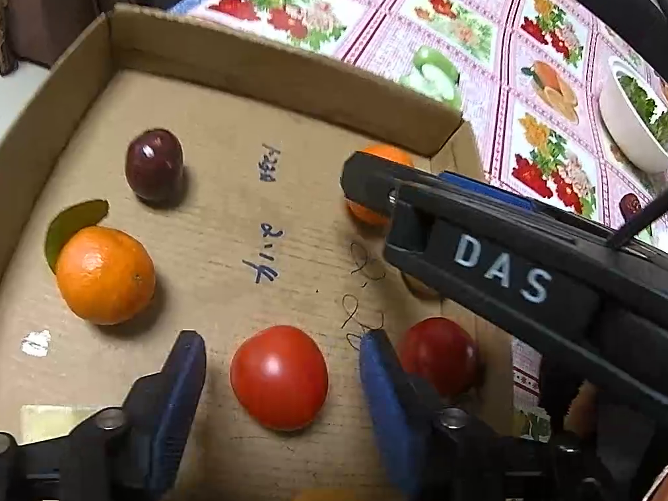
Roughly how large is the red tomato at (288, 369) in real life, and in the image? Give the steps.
Physical size ≈ 3.1 cm
Opposite edges: (247, 411), (316, 343)
Size in the image = √((316 − 247)² + (411 − 343)²) = 97 px
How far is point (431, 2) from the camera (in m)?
0.336
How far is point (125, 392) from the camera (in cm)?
12.9
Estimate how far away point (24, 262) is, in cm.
14.1
